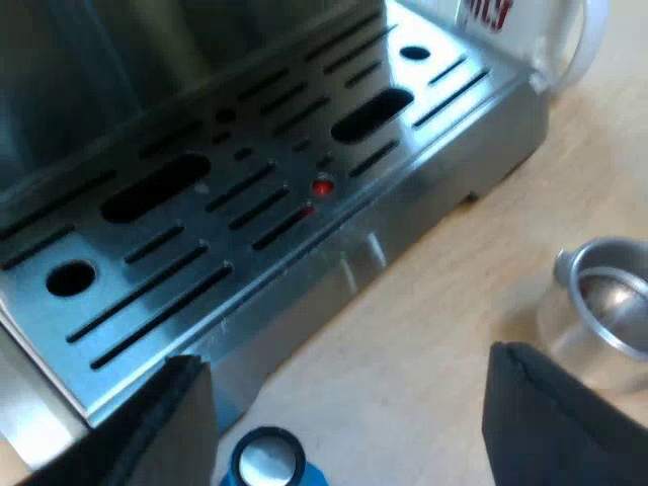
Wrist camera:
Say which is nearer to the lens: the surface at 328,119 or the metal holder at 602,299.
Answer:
the metal holder at 602,299
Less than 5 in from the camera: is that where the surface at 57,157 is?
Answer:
no
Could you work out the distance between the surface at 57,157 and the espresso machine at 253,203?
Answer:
9.2 cm
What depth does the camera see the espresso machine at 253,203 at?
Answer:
27.8 cm
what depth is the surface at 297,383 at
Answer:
28.8 cm
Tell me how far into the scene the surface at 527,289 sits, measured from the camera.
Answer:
32.6 cm
